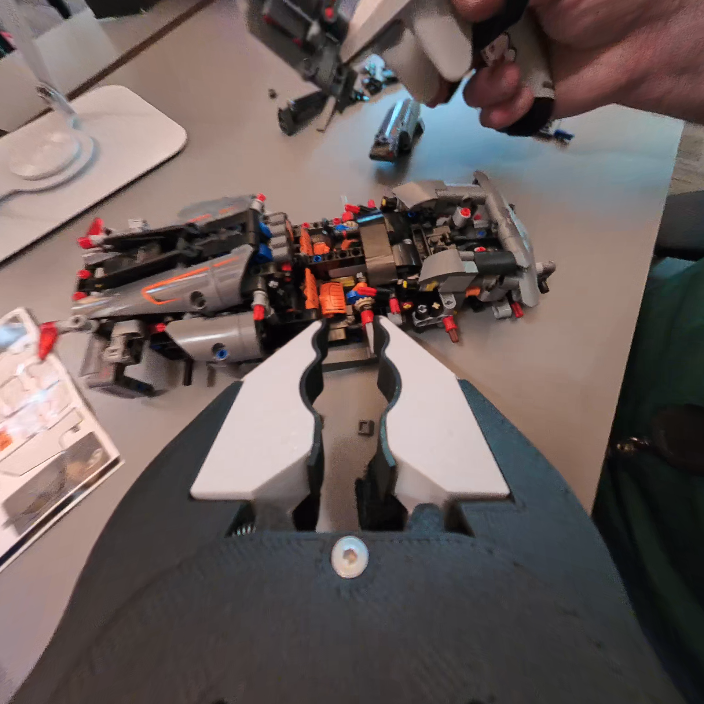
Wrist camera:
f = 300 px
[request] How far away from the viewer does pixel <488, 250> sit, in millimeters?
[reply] 176 mm
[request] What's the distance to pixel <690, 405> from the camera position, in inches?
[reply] 6 in
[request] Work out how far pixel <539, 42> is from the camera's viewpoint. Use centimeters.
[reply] 19 cm
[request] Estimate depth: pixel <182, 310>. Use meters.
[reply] 0.15 m
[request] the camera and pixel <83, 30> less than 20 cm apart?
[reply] no
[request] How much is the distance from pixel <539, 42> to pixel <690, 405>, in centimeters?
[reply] 23 cm
